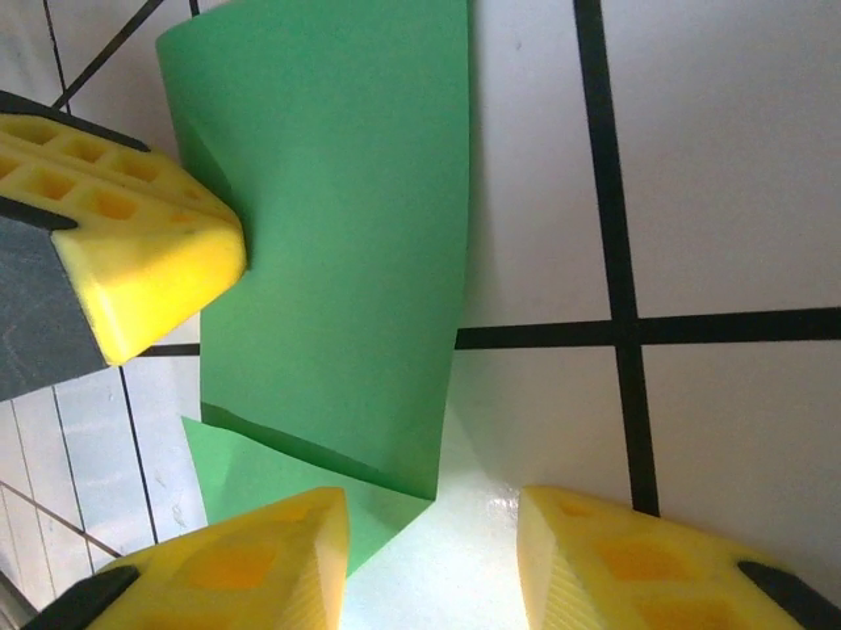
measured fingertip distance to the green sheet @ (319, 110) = 8 cm.
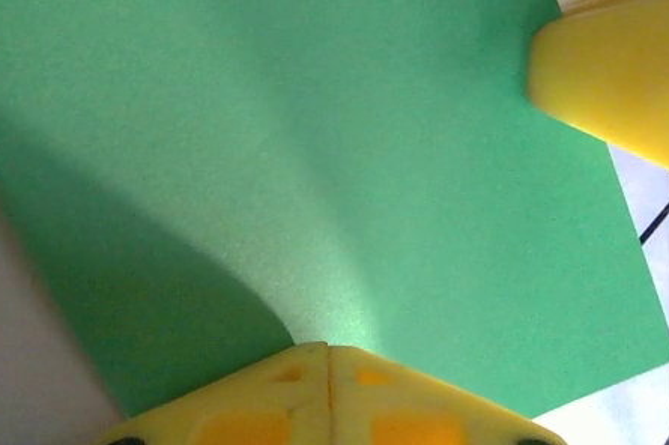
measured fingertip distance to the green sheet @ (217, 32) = 6 cm.
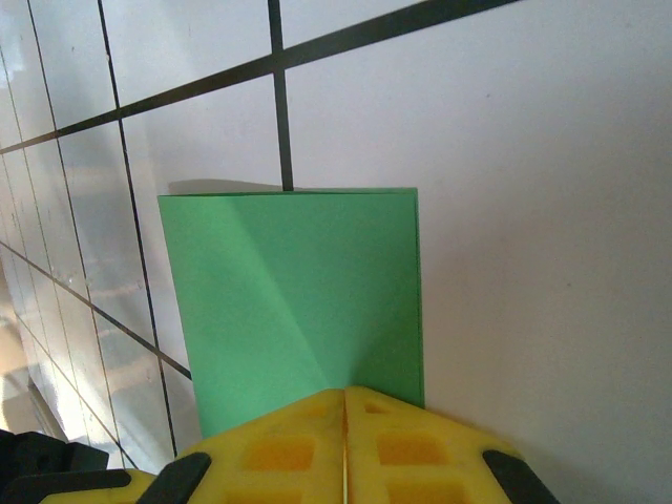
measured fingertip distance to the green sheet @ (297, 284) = 3 cm.
